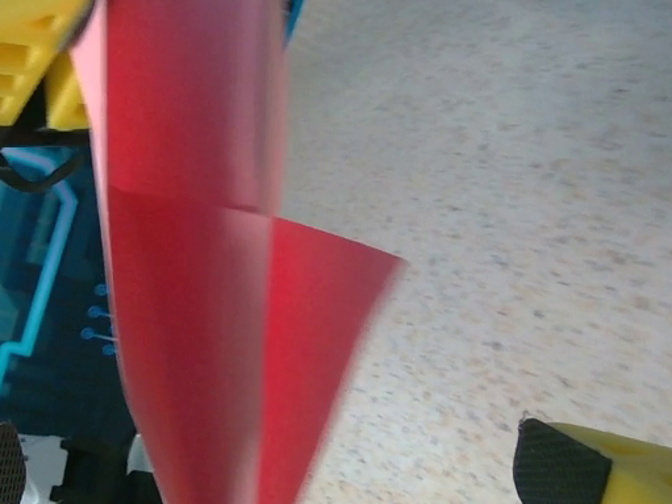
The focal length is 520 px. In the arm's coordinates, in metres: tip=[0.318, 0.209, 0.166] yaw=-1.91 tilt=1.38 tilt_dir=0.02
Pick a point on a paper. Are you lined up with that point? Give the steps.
Paper: pixel (241, 305)
Spot straight below the gripper: (270, 449)
Error right in the picture ≈ 0.012 m (measured in the arm's xy plane; from this camera angle, the point appears left of the landing spot)
Error up in the picture ≈ 0.020 m
Picture right, in the arm's axes = (cos(yaw), sin(yaw)) = (cos(-1.91), sin(-1.91)) = (-0.333, -0.943)
Picture up, in the arm's axes = (-sin(yaw), cos(yaw)) = (0.943, -0.333)
Move = error right · picture right + error up · picture up = 0.012 · (-0.333, -0.943) + 0.020 · (0.943, -0.333) = (0.015, -0.018) m
New position = tip + move = (0.318, 0.209) + (0.015, -0.018) = (0.333, 0.191) m
Length of the move = √(0.015² + (-0.018)²) = 0.023 m
Lined up (within 0.02 m)? 0.023 ≥ 0.02, so no
